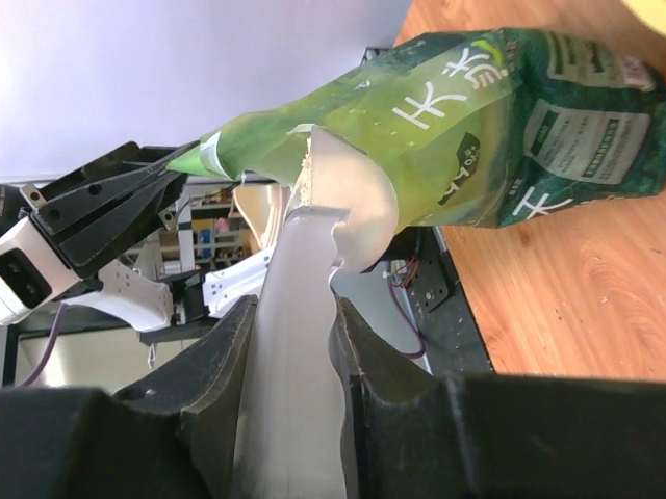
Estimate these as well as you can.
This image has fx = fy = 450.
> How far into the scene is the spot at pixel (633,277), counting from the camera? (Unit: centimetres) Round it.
Around 33 centimetres.
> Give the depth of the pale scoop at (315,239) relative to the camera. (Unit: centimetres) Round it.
Around 15 centimetres.
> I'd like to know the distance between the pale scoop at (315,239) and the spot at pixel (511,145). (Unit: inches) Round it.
Around 7 inches.
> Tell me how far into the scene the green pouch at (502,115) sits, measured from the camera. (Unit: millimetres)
Around 252 millimetres.
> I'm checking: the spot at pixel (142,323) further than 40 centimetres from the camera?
Yep.
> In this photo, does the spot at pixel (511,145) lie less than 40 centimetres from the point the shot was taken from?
Yep.
